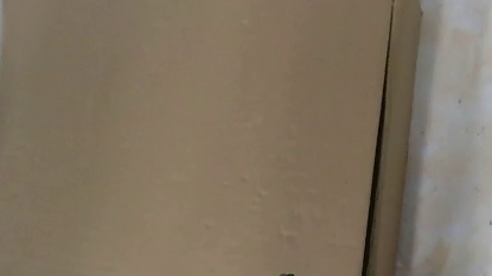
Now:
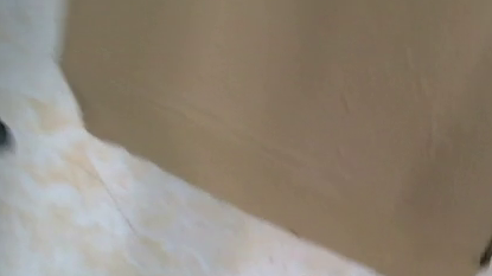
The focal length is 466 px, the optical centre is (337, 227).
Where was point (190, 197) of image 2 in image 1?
hidden
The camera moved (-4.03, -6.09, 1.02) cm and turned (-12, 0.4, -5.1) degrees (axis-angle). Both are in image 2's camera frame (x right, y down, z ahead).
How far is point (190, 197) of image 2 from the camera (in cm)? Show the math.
Match in image 1: hidden, so can't triangulate
Depth by eye ≈ 33.5 cm
